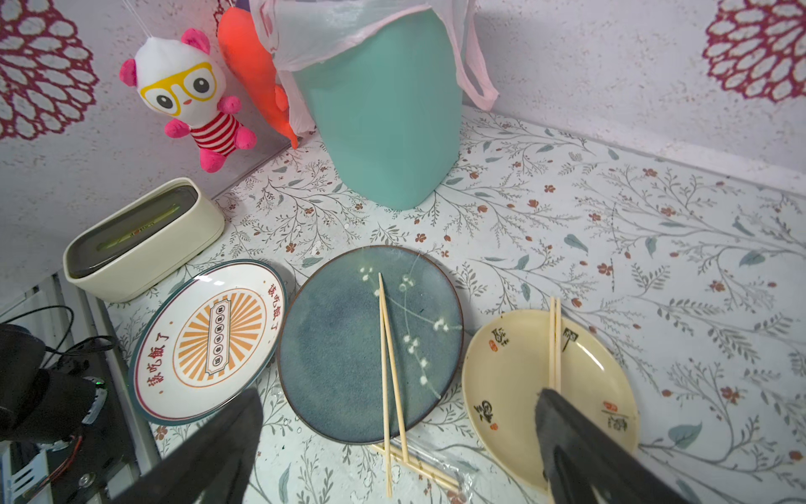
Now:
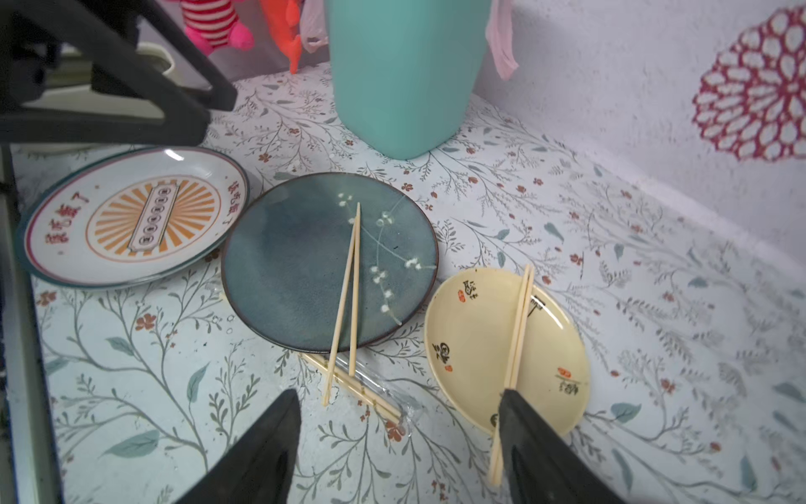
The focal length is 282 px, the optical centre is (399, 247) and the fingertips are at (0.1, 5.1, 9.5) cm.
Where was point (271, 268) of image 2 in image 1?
[319, 362]
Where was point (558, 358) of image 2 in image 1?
[601, 392]
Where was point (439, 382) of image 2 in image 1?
[486, 445]
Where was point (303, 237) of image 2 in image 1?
[339, 323]
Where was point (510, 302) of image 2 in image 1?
[541, 340]
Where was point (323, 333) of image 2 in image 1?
[374, 419]
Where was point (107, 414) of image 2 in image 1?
out of view
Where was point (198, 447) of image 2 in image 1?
out of view
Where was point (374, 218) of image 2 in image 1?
[396, 284]
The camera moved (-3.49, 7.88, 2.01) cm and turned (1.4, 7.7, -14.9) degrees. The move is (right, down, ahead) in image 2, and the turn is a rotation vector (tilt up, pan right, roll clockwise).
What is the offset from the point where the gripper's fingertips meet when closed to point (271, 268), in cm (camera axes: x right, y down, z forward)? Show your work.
Same point in image 1: (319, 362)
Lens distortion: small, but non-square pixels can throw off triangulation
Estimated depth ~ 28.4 cm
Right of the camera ~ -13.0 cm
Down from the camera ~ 2.0 cm
Offset = (right, down, depth) - fingertips = (-13.0, 2.0, 28.4) - (0.1, 5.1, 9.5) = (-13.1, -3.1, 18.9) cm
If I closed now, would that point be between the fingertips? no
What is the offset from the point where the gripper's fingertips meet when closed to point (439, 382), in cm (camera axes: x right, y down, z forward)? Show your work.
Same point in image 1: (486, 445)
Lens distortion: small
With the camera's turn undone = (486, 445) rotated by (-1.4, -7.7, 14.9) degrees = (394, 462)
Shift in y = 462 - 382 = 80 px
Pixels from centre = 462 - 247 = 215 px
Depth = (focal length * move down - pixels from centre * move ahead) / shift = (282 * 7.88 - 215 * 2.01) / 80 = (2222.16 - 432.15) / 80 = 1790.01 / 80 = 22.4 cm
Right of the camera ~ 3.2 cm
Down from the camera ~ 10.1 cm
Offset = (right, down, depth) - fingertips = (3.2, 10.1, 22.4) - (0.1, 5.1, 9.5) = (3.1, 5.0, 12.9) cm
If I closed now, would that point be between the fingertips? no
